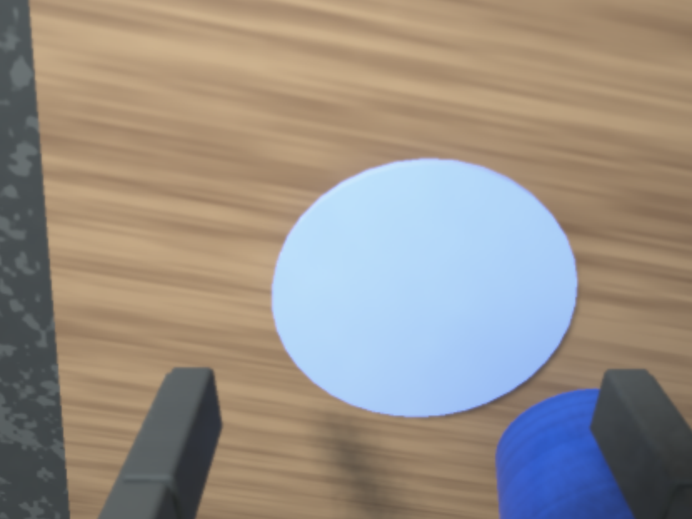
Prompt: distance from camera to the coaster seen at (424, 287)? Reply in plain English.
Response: It's about 15.7 centimetres away.

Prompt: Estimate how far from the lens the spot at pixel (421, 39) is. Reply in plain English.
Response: The camera is 12.5 centimetres from the spot at pixel (421, 39).

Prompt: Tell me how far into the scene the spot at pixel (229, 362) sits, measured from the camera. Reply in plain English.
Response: Roughly 17.9 centimetres.

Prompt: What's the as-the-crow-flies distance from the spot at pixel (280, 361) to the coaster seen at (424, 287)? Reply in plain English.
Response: Roughly 5.7 centimetres in a straight line.

